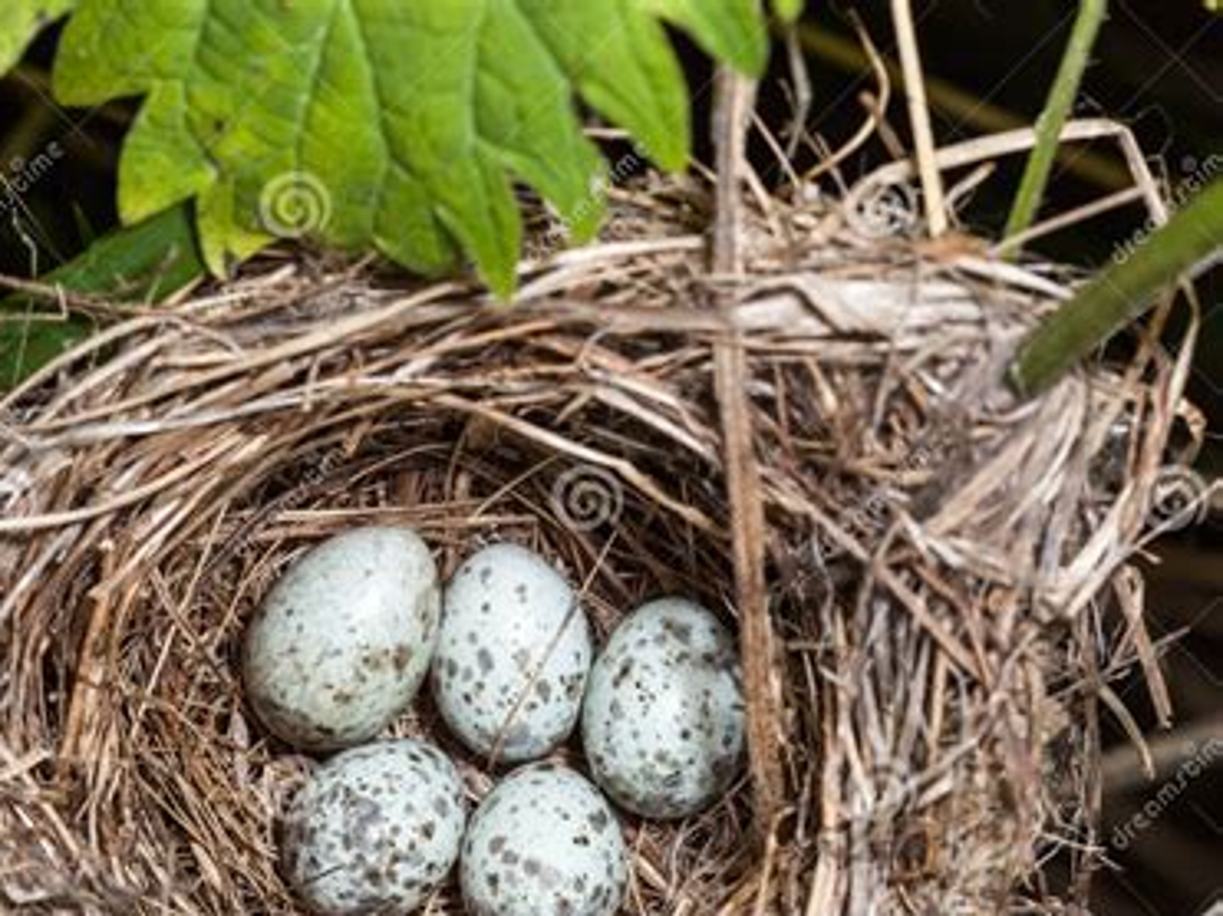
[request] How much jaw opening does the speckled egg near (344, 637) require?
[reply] 0.6 inches
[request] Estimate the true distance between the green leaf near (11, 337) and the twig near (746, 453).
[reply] 2.5 inches
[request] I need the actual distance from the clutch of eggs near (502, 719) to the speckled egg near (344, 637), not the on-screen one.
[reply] 0.7 inches
